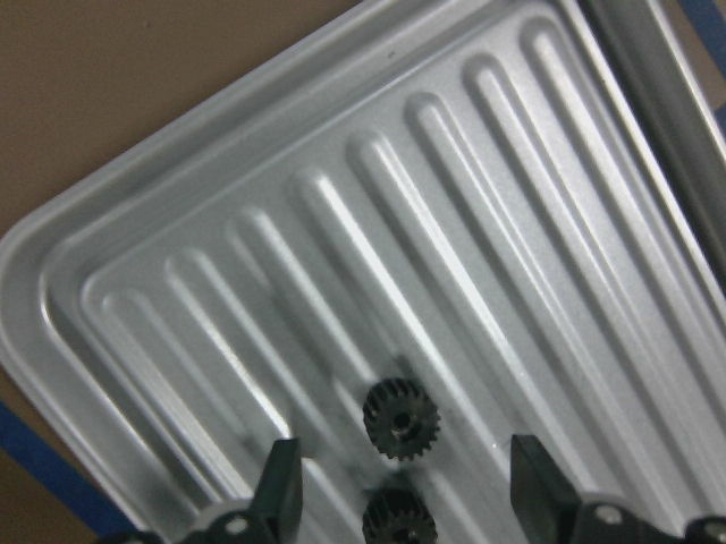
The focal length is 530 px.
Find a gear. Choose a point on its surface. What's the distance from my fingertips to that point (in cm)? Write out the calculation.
Where the fingertips would meet: pixel (404, 461), depth ≈ 16.0 cm
Gear: pixel (399, 413), depth ≈ 15.2 cm
Forward = object depth - fingertip depth = 15.2 - 16.0 = -0.8 cm
Right of the fingertips ≈ -0.2 cm
Down from the fingertips ≈ -1.7 cm
Total distance = √(forward² + right² + down²) = √((-0.8)² + (-0.2)² + (-1.7)²) = 1.9 cm
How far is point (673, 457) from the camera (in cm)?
17.7
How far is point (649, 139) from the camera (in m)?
0.163
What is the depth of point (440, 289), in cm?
15.8
